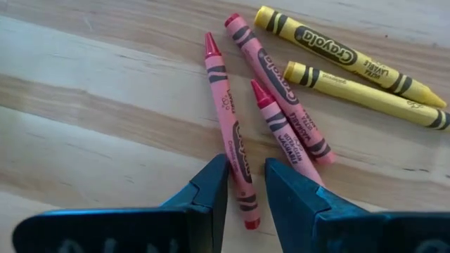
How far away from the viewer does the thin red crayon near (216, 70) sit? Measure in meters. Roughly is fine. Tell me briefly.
Close to 0.09 metres.
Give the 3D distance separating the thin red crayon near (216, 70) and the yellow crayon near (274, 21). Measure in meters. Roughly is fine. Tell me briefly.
roughly 0.03 metres
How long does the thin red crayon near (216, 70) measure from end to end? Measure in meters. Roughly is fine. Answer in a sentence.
It comes to about 0.08 metres.
